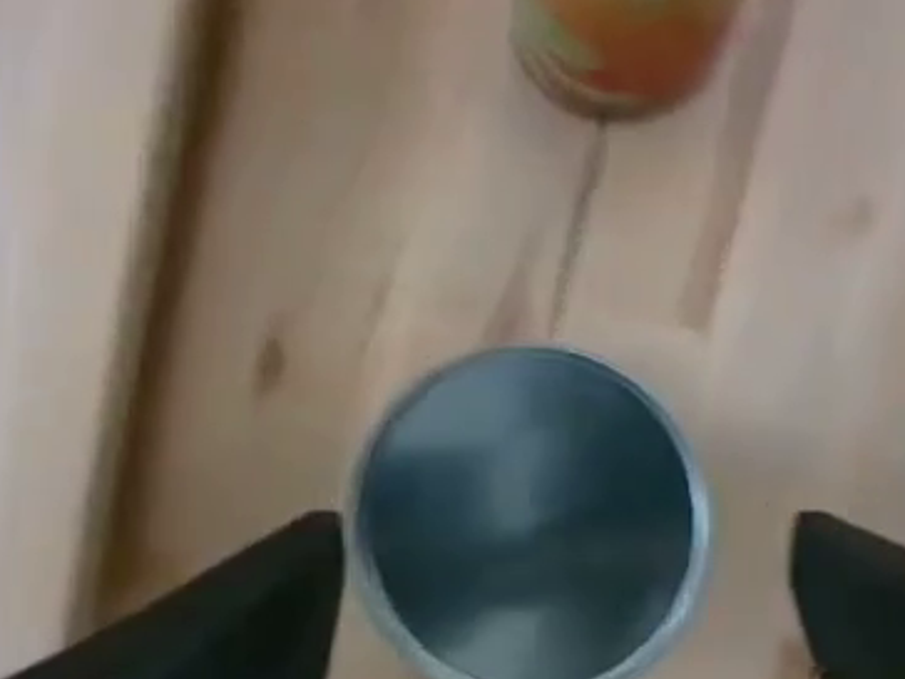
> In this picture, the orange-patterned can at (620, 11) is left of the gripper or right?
right
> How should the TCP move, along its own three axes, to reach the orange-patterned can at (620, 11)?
Move 0.015 m right, 0.075 m up and 0.087 m forward.
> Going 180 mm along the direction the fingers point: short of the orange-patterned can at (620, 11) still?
No.
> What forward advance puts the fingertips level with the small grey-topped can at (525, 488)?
0.029 m along the approach axis.
